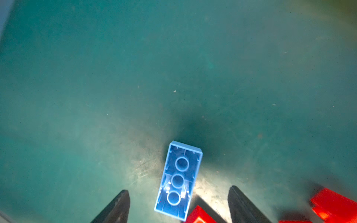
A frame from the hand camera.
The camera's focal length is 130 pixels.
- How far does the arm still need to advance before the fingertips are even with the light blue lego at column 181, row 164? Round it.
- Roughly 0.03 m.
